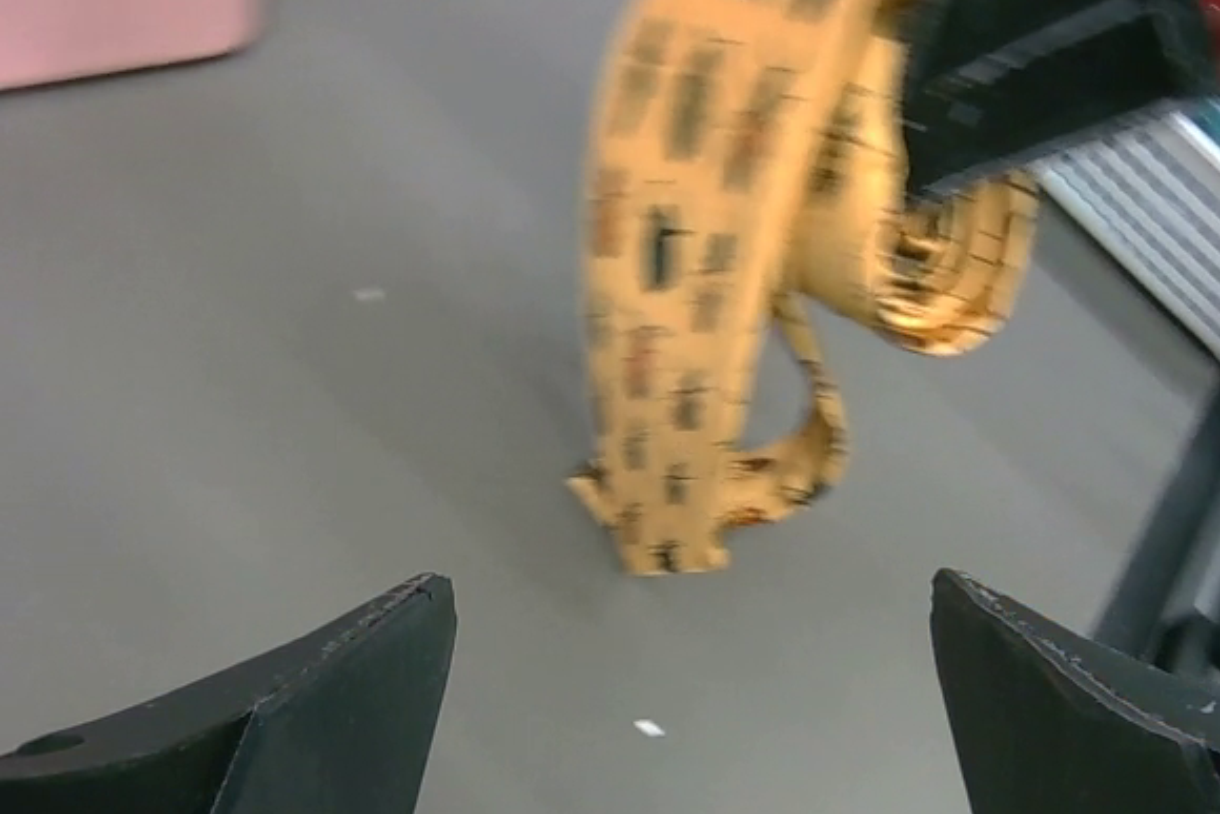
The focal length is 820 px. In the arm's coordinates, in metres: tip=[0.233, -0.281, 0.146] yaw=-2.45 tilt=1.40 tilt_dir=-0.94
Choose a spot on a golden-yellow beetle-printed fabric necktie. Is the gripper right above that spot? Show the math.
Golden-yellow beetle-printed fabric necktie: at (745, 175)
Spot straight below the gripper: (552, 744)
Gap right in the picture ≈ 0.010 m
Gap up in the picture ≈ 0.102 m
Picture right, in the arm's axes = (cos(yaw), sin(yaw)) = (cos(-2.45), sin(-2.45)) = (-0.770, -0.638)
Picture up, in the arm's axes = (-sin(yaw), cos(yaw)) = (0.638, -0.770)
Move = gap right × picture right + gap up × picture up = 0.010 × (-0.770, -0.638) + 0.102 × (0.638, -0.770) = (0.057, -0.085) m
Target = tip + move = (0.233, -0.281) + (0.057, -0.085) = (0.290, -0.366) m
Distance to move = √(0.057² + (-0.085)²) = 0.102 m
Lined up (within 0.02 m)? 0.102 ≥ 0.02, so no
